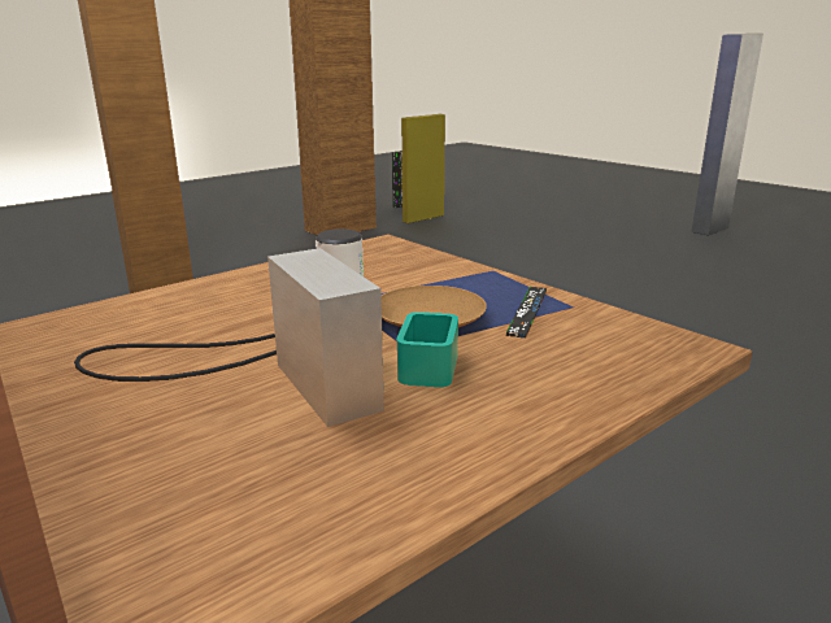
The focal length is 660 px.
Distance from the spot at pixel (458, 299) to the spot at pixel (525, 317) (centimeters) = 10.9 cm
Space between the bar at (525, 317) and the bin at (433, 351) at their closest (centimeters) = 8.9 cm
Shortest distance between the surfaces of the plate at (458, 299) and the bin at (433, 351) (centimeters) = 2.5 cm
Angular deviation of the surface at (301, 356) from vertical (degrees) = 0 deg
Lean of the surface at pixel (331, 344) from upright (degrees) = 0 deg
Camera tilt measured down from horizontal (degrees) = 22 deg
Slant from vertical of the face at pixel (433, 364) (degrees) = 0 deg
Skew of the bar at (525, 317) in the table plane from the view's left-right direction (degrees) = 71 deg
